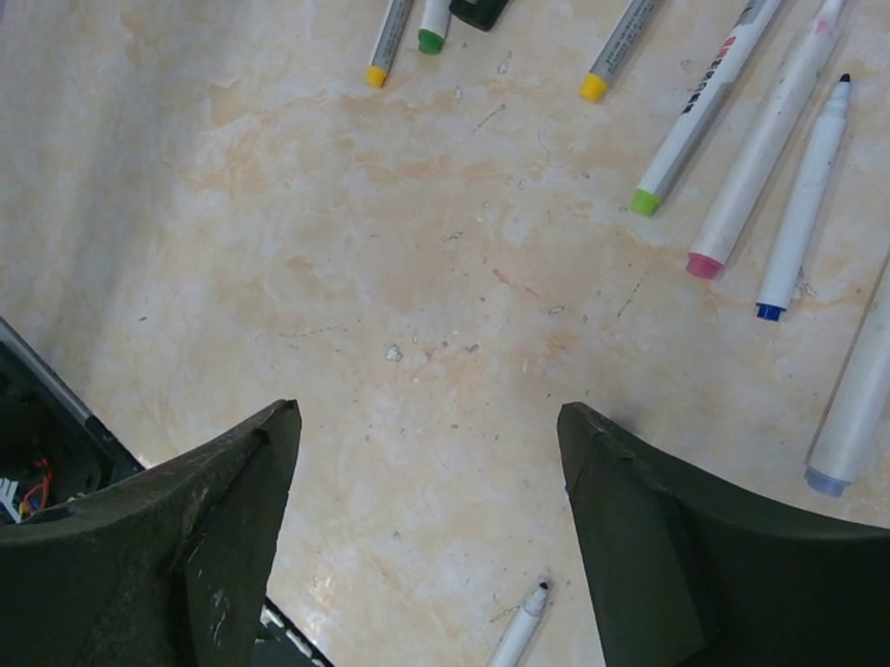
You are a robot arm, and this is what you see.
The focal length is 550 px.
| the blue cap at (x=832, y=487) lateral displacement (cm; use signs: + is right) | +13.2 |
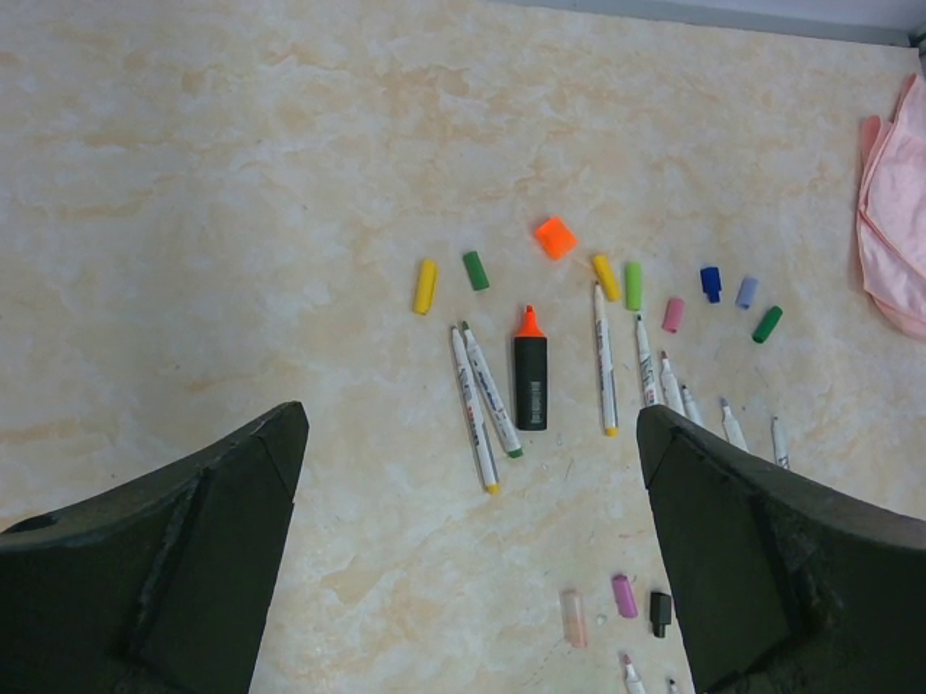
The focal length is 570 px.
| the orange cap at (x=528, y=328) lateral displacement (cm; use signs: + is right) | +4.3 |
